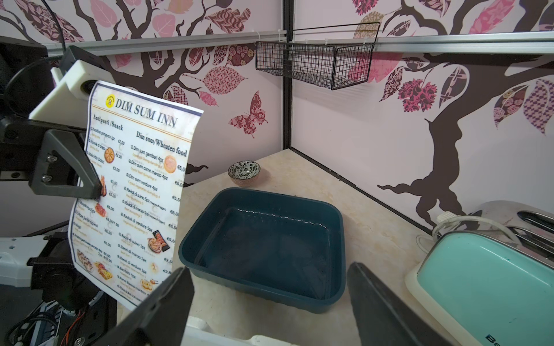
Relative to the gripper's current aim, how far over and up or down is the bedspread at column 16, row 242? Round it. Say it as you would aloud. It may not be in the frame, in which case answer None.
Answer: None
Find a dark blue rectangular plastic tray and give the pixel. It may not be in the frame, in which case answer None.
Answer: column 255, row 285
